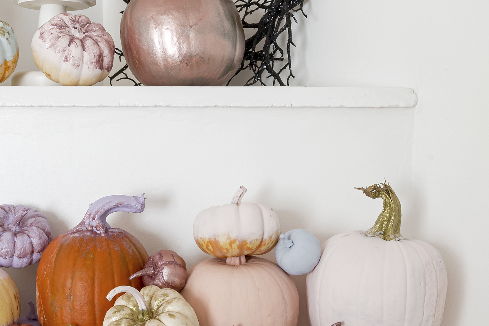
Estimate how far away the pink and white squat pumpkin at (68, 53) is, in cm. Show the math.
Edges: (31, 48), (114, 48)
True span ≈ 11.9 cm
Apparent span = 114 − 31 = 83 px
Focal length ≈ 690 px
Distance from the camera = focal length × true span / apparent span = 690 × 11.9 / 83 = 98.9 cm
